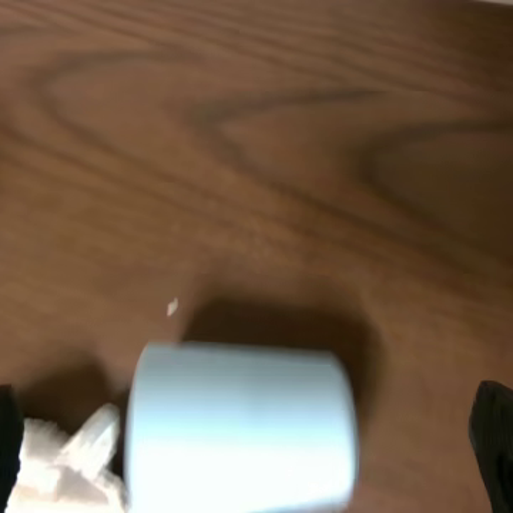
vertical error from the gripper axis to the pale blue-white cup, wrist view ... Down 5 cm
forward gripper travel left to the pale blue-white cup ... 5 cm
